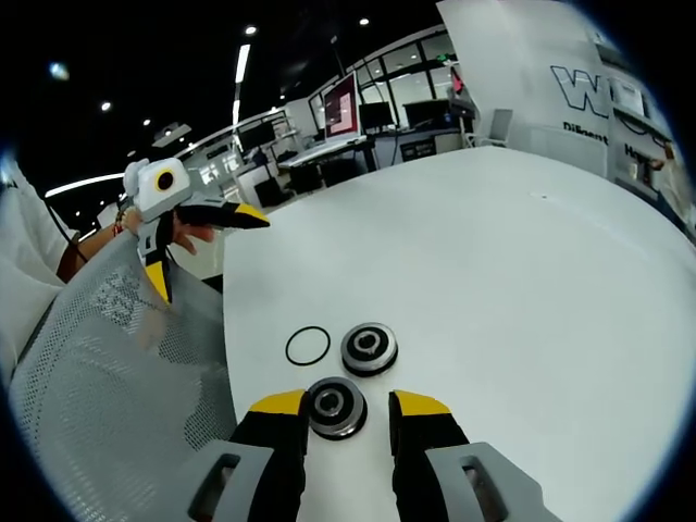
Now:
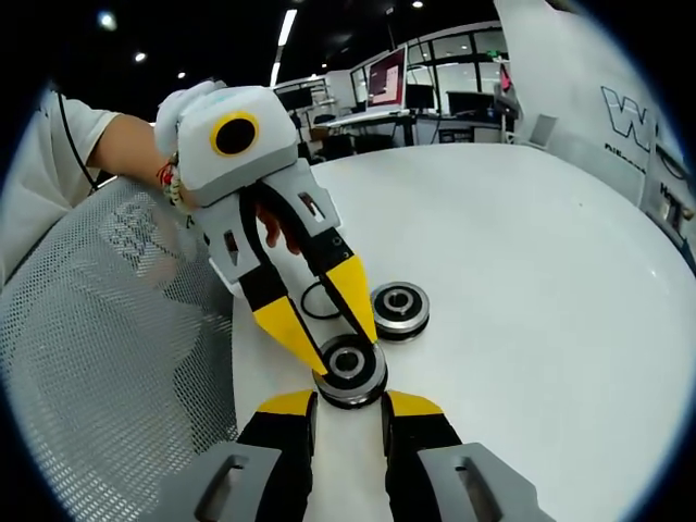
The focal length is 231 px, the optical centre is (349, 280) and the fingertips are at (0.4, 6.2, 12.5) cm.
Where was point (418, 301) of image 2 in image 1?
[384, 339]
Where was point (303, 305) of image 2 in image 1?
[288, 353]
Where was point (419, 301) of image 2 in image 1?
[385, 339]
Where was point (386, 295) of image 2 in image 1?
[356, 338]
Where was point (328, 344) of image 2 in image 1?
[312, 388]
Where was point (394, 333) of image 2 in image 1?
[367, 370]
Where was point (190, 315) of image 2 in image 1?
[190, 375]
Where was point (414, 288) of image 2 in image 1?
[380, 327]
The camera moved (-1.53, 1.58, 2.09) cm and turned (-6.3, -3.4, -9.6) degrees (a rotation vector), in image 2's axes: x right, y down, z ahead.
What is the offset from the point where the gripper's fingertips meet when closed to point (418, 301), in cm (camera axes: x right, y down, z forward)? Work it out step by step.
In image 1: (384, 339)
Lens distortion: small
With the camera's turn undone = (384, 339) rotated by (6.3, 3.4, 9.6) degrees = (389, 319)
Disparity in x = 389 − 418 = -29 px
Pixels from centre = 389 − 349 = 40 px
Depth = (focal length × move right − pixels from centre × move ahead) / disparity = (231 × (-1.53) − 40 × 2.09) / (-29) = (-353.43 − 83.6) / (-29) = -437.03 / (-29) = 15.1 cm
Right of the camera ≈ 4.6 cm
Down from the camera ≈ 1.5 cm
Offset = (right, down, depth) − fingertips = (4.6, 1.5, 15.1) − (0.4, 6.2, 12.5) = (4.2, -4.7, 2.6) cm
Between the fingers? no
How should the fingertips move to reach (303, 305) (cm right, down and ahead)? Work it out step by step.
In image 1: (288, 353)
Lens distortion: too large to triangulate
Estimated depth ≈ 18.5 cm
Right of the camera = (x − centre x) × depth / focal length = (303 − 349) × 18.5 / 231 = -3.7 cm
Down from the camera = (y − centre y) × depth / focal length = (305 − 280) × 18.5 / 231 = 2.0 cm
Offset = (right, down, depth) − fingertips = (-3.7, 2.0, 18.5) − (0.4, 6.2, 12.5) = (-4.1, -4.2, 6.0) cm
Between the fingers? no
